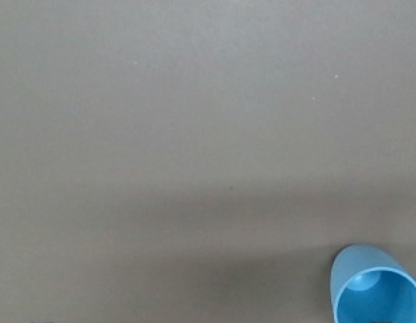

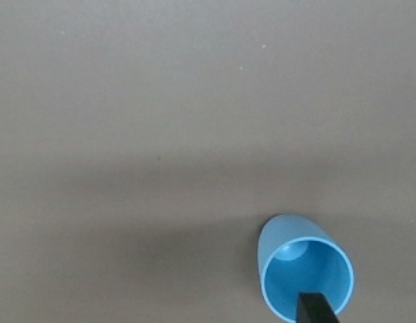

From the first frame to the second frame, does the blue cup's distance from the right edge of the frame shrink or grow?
grow
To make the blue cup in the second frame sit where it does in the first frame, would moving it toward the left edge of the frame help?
no
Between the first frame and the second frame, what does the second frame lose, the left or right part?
left
